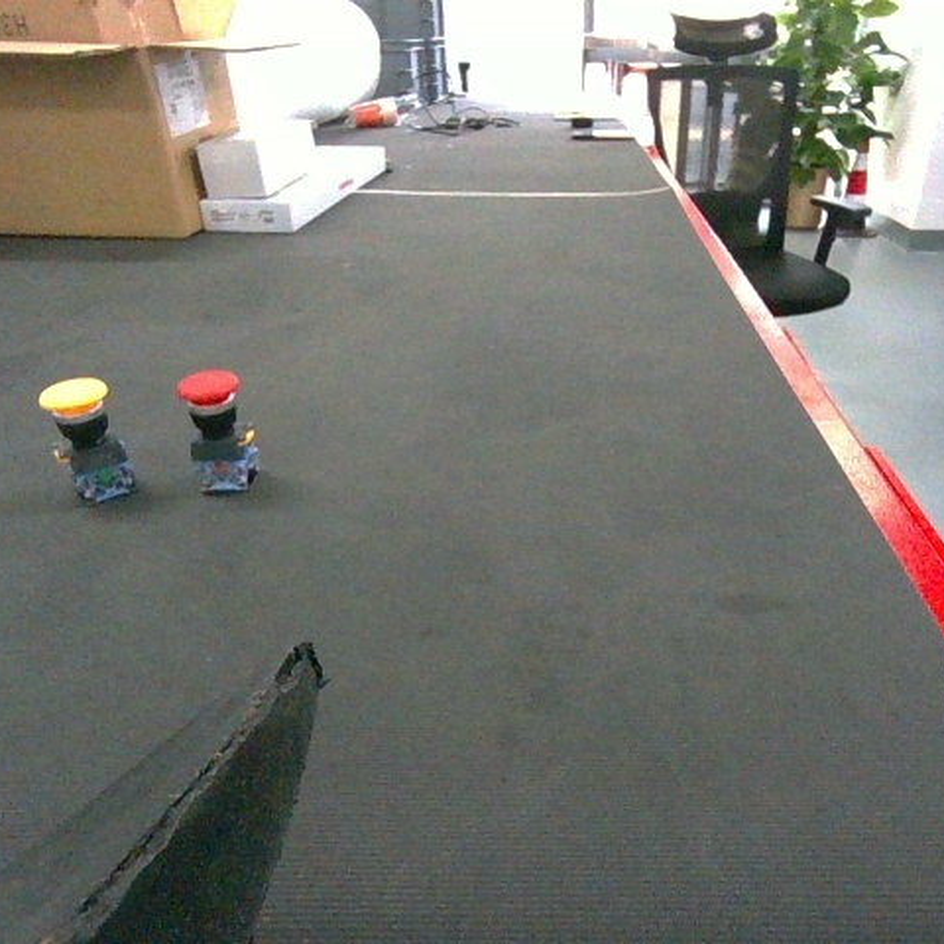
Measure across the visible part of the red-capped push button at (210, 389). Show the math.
Real size: about 3.7 cm
Edge pixels: (177, 389), (236, 389)
Size in the image = 236 - 177 = 59 px
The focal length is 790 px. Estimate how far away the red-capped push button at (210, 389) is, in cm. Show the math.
Depth = focal length * real size / size in the image = 790 * 3.7 / 59 = 49.5 cm
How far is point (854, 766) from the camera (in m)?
0.355
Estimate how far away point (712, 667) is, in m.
0.404
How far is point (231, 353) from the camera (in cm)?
77.9
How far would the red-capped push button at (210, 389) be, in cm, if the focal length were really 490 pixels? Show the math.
Depth = focal length * real size / size in the image = 490 * 3.7 / 59 = 30.7 cm
